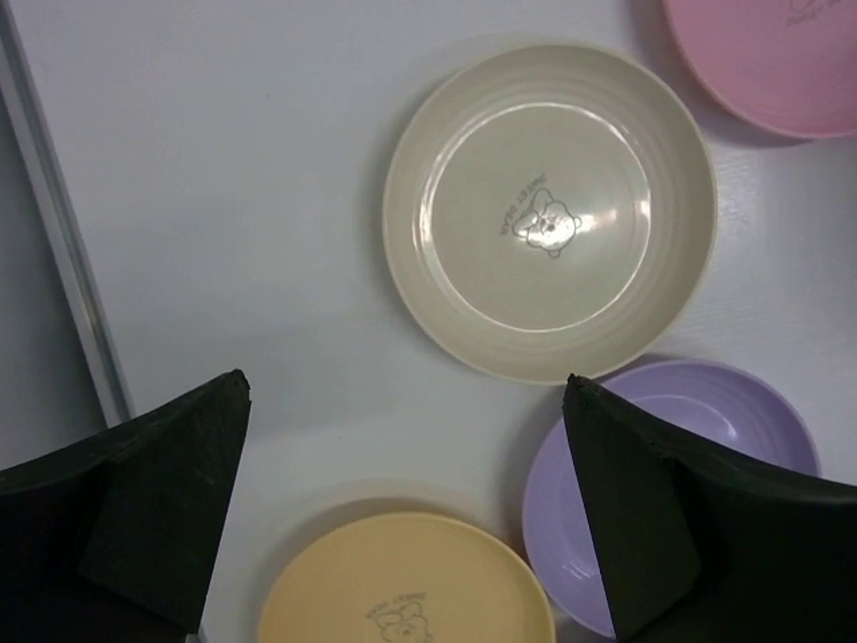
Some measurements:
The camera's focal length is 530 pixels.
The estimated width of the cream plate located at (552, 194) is 20cm.
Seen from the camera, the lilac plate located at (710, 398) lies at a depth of 35cm.
